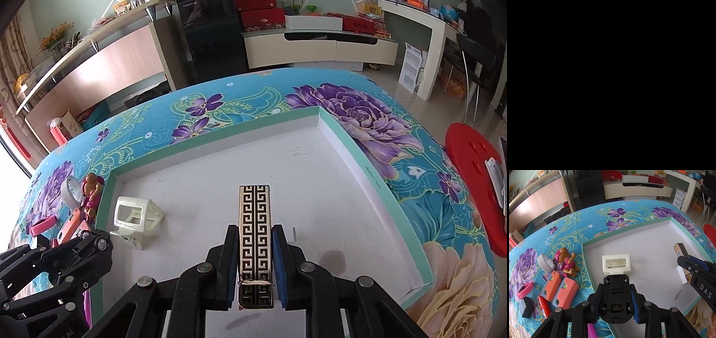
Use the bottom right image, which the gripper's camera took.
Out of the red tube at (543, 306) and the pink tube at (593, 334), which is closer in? the pink tube
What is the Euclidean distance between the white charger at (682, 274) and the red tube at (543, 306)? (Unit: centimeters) approximately 31.1 cm
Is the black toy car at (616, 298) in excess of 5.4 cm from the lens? yep
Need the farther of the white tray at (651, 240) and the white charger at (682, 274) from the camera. the white tray
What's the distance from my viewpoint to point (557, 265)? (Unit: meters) approximately 0.215 m
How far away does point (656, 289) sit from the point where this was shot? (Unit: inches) approximately 6.1 in
